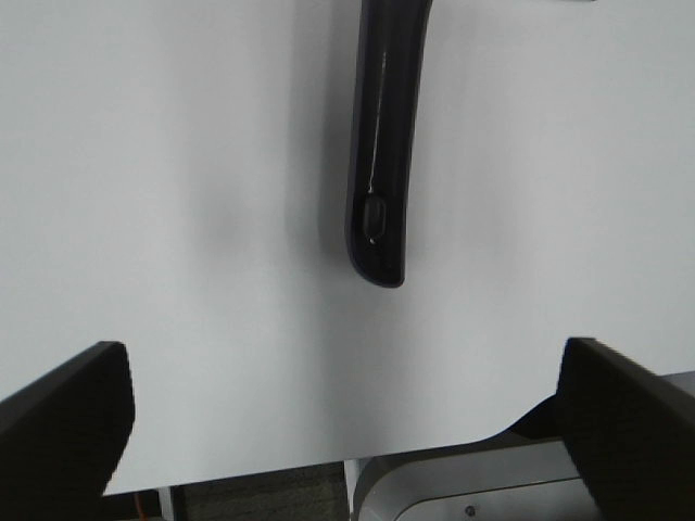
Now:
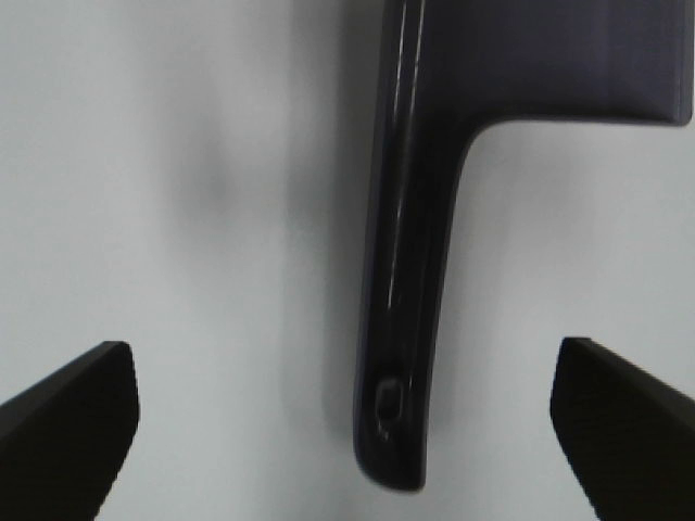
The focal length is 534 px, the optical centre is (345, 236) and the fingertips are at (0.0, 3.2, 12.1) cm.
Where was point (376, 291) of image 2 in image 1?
[363, 131]
